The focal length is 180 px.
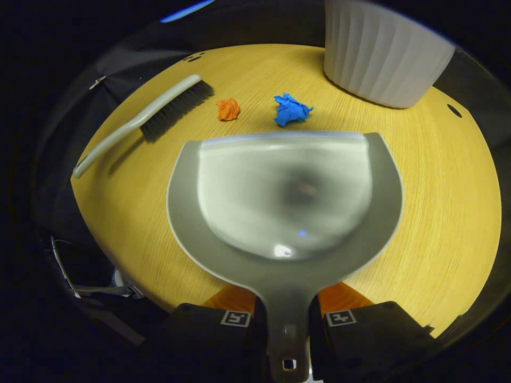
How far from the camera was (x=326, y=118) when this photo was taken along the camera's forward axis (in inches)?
7.47

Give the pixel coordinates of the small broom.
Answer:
[146, 119]

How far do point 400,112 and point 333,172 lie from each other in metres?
0.202

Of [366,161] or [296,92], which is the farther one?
[296,92]

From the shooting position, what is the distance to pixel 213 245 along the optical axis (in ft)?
0.473

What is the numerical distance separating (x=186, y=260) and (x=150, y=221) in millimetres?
76

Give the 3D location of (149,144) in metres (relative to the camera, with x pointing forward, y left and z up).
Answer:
(0.236, 0.181, 0.087)

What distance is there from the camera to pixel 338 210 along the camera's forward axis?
143 millimetres

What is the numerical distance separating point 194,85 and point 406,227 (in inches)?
14.18

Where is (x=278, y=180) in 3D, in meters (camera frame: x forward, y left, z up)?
(0.165, -0.022, 0.013)

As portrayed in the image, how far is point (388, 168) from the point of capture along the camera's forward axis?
0.393ft

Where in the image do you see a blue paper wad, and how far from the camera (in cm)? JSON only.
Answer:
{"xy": [290, 108], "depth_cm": 17.9}

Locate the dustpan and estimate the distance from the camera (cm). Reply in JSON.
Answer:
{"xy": [286, 197], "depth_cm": 15.9}

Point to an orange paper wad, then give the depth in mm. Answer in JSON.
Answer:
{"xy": [228, 108], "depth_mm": 202}

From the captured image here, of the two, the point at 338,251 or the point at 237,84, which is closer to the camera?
the point at 338,251

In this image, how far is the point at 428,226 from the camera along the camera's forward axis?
11.3cm

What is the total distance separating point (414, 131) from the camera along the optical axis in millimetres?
157

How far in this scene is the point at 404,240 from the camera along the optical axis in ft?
0.386

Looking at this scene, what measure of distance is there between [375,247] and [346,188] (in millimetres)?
72

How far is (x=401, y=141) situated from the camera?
15.7 centimetres

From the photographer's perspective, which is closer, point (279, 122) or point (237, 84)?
point (279, 122)
